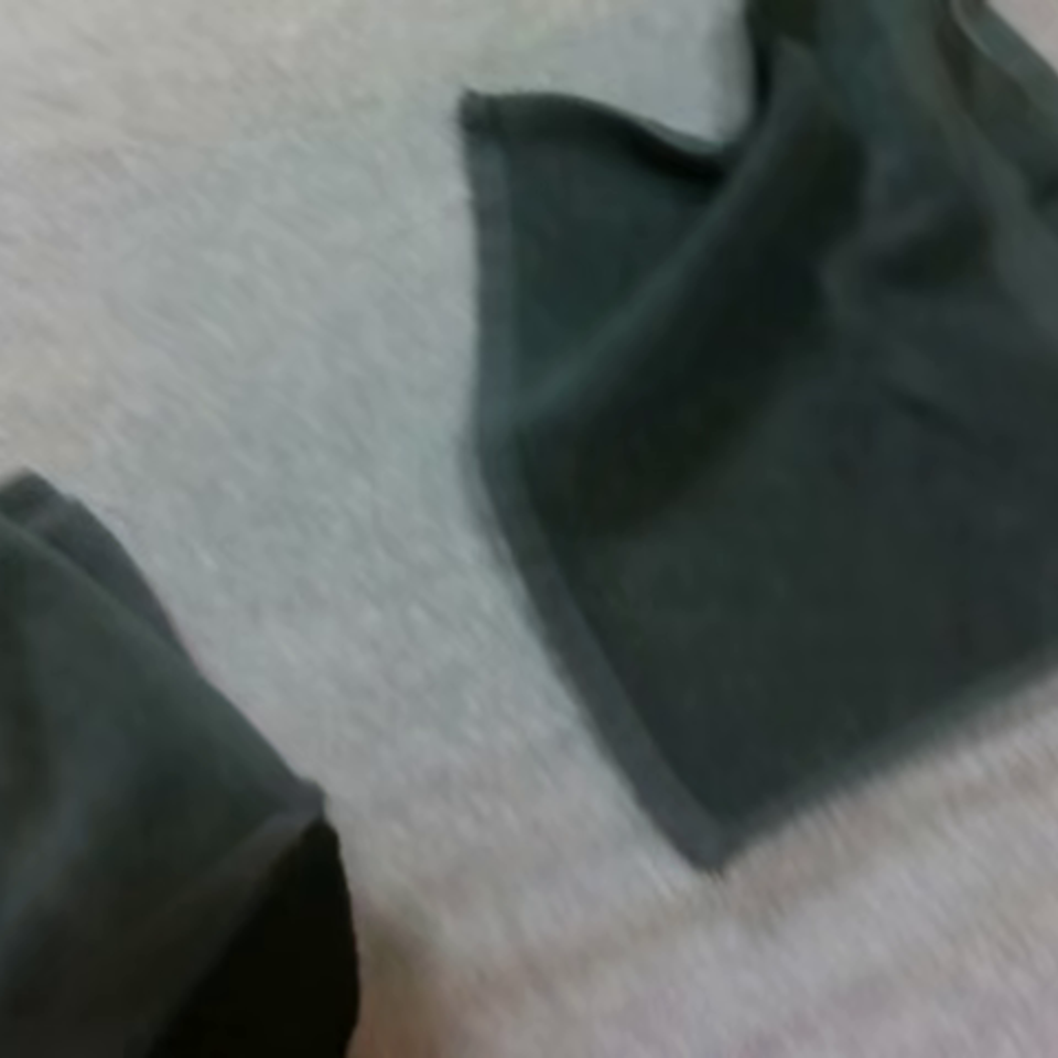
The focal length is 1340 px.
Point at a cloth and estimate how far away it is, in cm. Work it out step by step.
Position in the image: (876, 397)
Opposite edges: (698, 143), (1017, 686)
Span in the image = √((1017 - 698)² + (686 - 143)²) = 630 px
Physical span ≈ 22.5 cm
Depth = focal length · physical span / span in the image = 1340 · 22.5 / 630 = 47.9 cm
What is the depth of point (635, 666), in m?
0.420
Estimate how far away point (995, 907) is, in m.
0.407
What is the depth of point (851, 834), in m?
0.410
